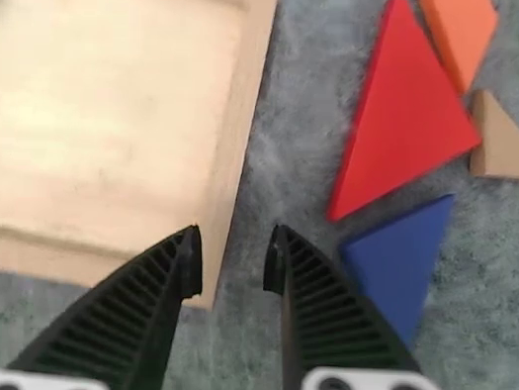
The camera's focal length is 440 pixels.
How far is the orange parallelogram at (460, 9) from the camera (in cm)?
18.5
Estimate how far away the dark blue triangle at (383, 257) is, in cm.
15.9
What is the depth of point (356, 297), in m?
0.097
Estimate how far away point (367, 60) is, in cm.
18.0
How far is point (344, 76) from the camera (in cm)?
17.8
